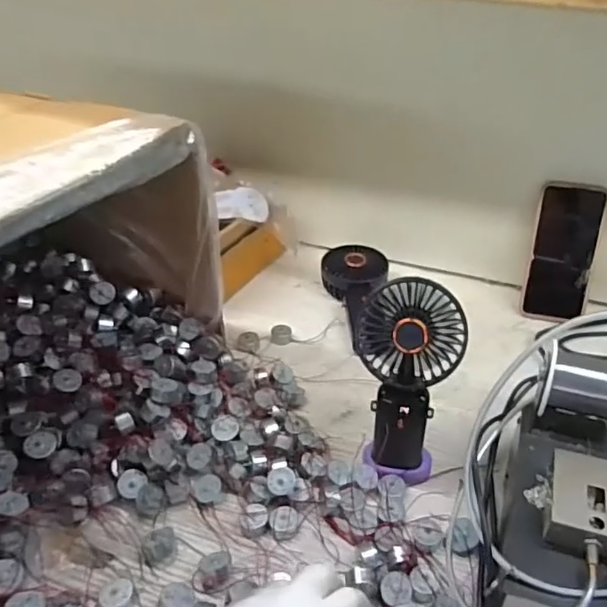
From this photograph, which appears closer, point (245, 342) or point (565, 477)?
point (565, 477)

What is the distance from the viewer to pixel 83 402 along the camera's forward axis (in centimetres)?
51.9

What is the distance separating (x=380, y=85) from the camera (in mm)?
826

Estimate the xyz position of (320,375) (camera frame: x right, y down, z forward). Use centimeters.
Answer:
(2.2, 8.1, 60.5)

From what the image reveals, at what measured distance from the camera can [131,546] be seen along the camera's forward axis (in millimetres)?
439

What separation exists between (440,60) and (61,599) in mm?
746

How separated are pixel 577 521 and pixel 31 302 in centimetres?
51.7

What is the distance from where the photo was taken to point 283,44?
86.0cm

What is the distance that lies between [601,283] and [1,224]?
0.615 metres

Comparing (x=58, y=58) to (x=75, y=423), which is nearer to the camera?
(x=75, y=423)

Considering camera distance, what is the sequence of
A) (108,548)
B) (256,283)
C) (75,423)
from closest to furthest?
(108,548) < (75,423) < (256,283)

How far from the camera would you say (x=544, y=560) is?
13.96 inches

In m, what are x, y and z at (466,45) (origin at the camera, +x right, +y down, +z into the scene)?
(0.223, -0.346, 0.736)

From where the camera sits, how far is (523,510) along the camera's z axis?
0.377 metres

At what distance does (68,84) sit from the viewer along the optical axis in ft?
2.694

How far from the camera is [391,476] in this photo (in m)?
0.471

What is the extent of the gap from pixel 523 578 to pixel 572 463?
3.59 inches

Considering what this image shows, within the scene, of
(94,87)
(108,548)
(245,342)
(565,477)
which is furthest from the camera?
(94,87)

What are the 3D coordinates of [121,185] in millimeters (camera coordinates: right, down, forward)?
(-126, -83, 420)

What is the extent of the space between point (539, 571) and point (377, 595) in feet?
0.385

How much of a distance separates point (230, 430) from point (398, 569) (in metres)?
0.192

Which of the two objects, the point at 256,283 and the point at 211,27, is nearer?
the point at 256,283

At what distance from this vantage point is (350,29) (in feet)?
2.707
